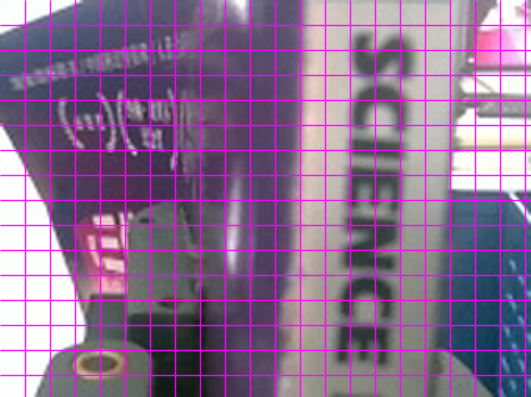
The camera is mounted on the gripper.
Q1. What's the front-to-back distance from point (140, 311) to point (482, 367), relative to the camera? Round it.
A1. roughly 32 cm

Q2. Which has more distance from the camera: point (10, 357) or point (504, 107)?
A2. point (10, 357)

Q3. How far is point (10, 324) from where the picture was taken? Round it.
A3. roughly 200 cm

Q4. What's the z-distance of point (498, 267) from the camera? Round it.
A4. roughly 38 cm

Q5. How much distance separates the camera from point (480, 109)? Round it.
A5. roughly 169 cm

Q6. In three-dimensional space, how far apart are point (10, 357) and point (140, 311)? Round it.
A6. roughly 214 cm

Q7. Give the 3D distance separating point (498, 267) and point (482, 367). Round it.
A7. roughly 6 cm

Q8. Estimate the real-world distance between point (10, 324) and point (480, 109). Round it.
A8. roughly 145 cm

